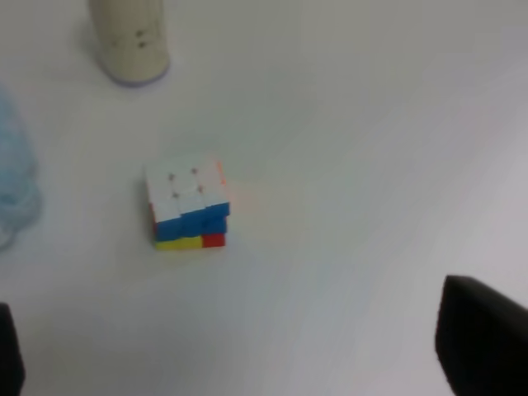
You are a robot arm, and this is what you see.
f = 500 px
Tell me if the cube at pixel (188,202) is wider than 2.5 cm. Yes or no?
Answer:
yes
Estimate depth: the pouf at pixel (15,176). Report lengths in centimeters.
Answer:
43.5 cm.
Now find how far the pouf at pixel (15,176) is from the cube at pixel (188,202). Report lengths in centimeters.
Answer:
They're about 15.5 cm apart.
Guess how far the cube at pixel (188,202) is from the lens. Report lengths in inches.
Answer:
Estimated at 16.0 in.
